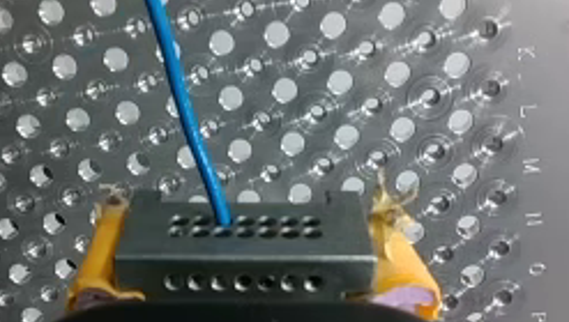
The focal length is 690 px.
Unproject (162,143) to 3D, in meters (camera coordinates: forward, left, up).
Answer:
(0.260, 0.046, 0.007)

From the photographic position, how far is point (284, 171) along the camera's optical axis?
0.851ft

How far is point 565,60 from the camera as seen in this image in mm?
242

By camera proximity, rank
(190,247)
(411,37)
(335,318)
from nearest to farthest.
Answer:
(335,318)
(190,247)
(411,37)

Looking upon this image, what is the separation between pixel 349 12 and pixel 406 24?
0.02 meters

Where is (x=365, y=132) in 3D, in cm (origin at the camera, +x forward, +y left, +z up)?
(25.4, -2.9, 1.0)

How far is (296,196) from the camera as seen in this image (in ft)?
0.86

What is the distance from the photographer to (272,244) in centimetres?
11.8

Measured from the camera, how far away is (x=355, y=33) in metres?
0.24

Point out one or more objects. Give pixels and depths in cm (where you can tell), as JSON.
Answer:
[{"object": "grey connector", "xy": [240, 254], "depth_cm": 11.6}, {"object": "blue cable", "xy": [176, 79]}]

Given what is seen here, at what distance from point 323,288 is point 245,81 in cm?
14.4

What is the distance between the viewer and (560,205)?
0.26 metres

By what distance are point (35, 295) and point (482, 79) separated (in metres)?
0.20

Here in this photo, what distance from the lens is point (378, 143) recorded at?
0.834 ft

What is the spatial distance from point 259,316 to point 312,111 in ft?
0.57

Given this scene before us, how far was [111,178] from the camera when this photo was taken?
10.43 inches

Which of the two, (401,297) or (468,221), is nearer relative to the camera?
(401,297)

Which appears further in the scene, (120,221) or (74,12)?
(74,12)
